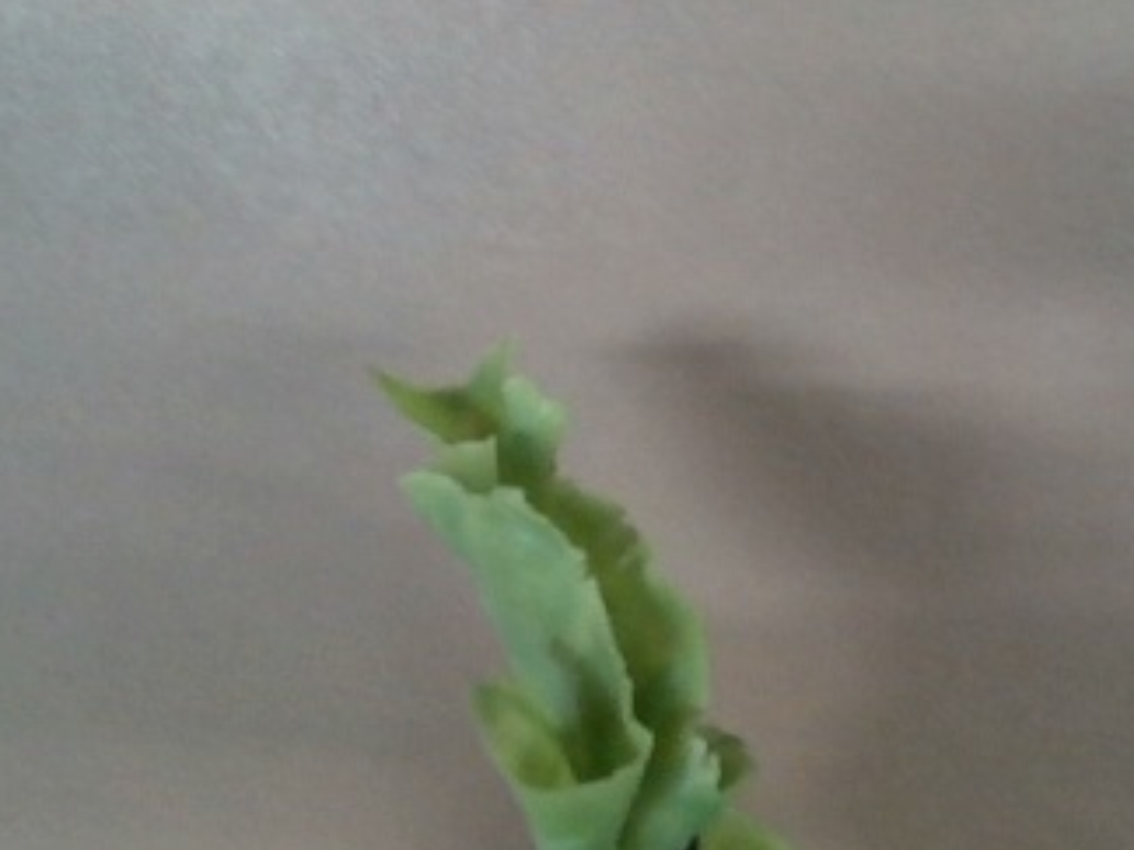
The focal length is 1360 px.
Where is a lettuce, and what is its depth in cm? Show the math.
Position in the image: (610, 753)
Opposite edges: (510, 787), (704, 661)
Apparent span = √((704 - 510)² + (787 - 661)²) = 231 px
Actual span ≈ 2.5 cm
Distance from the camera = focal length · actual span / apparent span = 1360 · 2.5 / 231 = 14.7 cm
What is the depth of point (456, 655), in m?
0.239
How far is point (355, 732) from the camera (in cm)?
24.4
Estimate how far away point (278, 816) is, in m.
0.250
